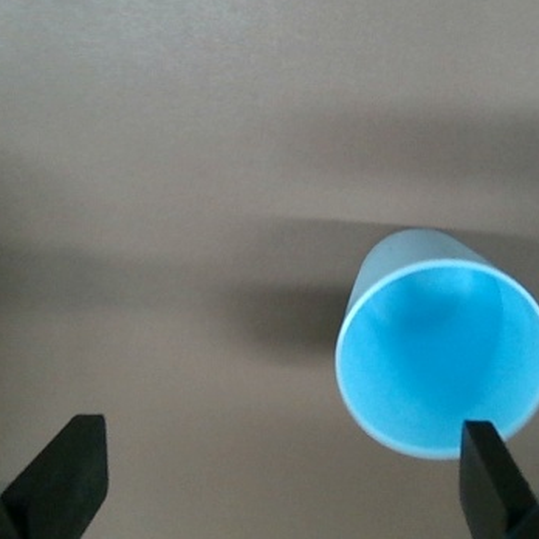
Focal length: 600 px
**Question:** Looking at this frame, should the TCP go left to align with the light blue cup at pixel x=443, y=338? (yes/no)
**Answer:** no

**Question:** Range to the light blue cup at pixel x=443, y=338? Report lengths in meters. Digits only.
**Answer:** 0.289

